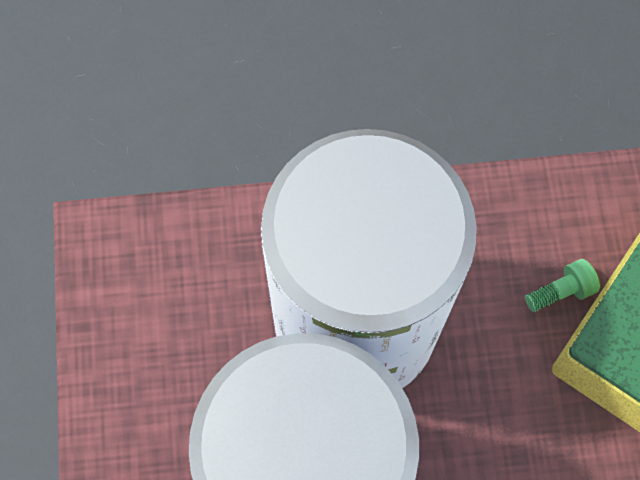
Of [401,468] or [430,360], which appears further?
[430,360]

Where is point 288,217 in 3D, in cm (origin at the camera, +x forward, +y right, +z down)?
(32.4, -1.0, -0.7)

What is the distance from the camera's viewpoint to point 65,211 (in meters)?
0.455

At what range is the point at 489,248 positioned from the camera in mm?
450

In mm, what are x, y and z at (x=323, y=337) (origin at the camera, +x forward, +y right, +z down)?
(315, 1, 29)

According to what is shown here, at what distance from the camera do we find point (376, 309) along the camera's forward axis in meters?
0.315

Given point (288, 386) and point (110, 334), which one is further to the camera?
point (110, 334)

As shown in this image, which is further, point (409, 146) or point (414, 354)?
point (414, 354)

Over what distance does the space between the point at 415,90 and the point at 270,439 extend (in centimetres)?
105.8

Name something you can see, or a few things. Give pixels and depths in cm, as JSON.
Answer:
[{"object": "bolt", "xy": [570, 284], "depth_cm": 43.3}]

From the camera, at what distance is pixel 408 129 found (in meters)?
1.306

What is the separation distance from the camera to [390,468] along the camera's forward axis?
300 mm

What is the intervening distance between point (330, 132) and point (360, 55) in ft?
0.369

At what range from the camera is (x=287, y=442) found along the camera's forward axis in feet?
0.991

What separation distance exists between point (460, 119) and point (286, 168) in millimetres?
1003

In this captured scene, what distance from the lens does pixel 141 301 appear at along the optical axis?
44.2cm

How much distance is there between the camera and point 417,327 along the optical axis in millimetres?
326
